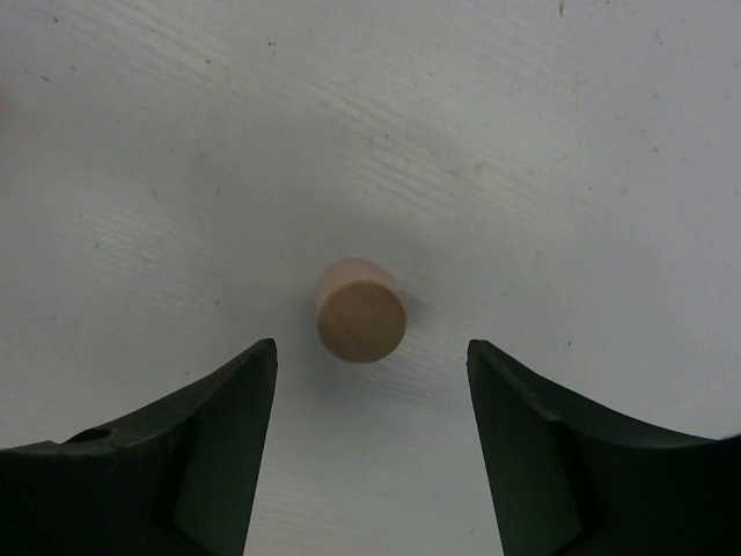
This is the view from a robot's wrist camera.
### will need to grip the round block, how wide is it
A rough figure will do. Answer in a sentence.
It's about 3 cm across.

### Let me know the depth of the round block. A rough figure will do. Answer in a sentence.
The depth is 14 cm.

